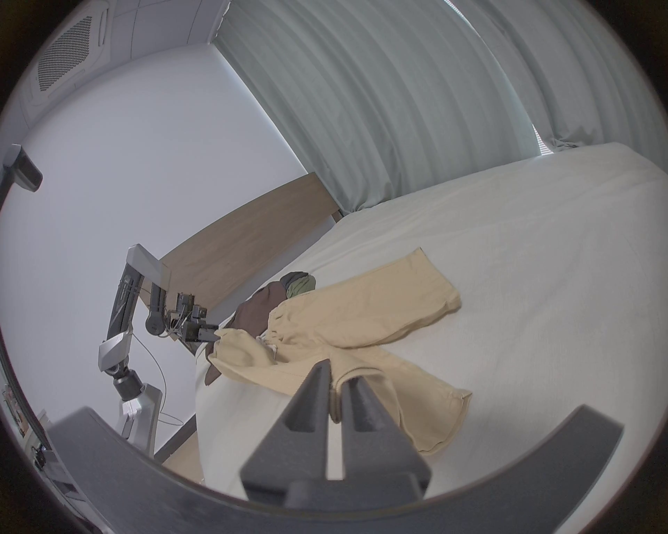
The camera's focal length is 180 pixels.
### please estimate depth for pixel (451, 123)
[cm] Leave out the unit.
68.5

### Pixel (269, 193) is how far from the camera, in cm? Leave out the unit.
117.9

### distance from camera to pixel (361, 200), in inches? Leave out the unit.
53.5

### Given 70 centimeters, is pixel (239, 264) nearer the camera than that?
No

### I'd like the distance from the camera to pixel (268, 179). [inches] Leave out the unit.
48.7

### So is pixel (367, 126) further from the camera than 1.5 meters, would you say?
No

